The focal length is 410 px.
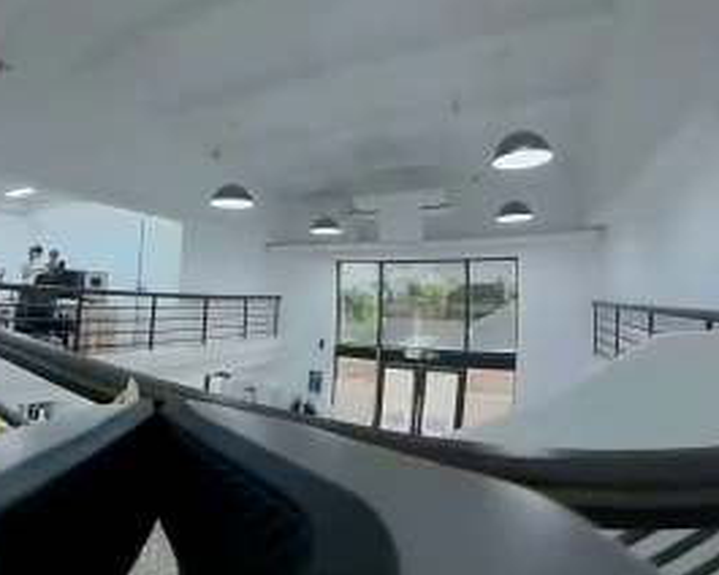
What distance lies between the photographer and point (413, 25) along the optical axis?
11.619 ft

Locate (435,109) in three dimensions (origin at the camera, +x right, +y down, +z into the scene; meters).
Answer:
(1.045, -2.115, 5.085)

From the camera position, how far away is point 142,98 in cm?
416.7

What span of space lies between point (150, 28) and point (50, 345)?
3.572m

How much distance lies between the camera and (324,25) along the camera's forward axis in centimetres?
340.2

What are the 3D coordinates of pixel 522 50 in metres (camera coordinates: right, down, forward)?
(1.806, -2.226, 3.977)

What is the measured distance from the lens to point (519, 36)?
147.84 inches

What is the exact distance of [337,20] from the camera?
3342 mm

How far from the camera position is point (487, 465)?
500 millimetres

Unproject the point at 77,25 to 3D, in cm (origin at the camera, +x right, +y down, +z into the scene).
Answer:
(-243.3, -244.9, 265.8)

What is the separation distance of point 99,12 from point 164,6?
2.068 ft

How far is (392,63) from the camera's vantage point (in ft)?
13.503

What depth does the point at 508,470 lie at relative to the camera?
0.492 meters

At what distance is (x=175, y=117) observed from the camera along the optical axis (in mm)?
4759
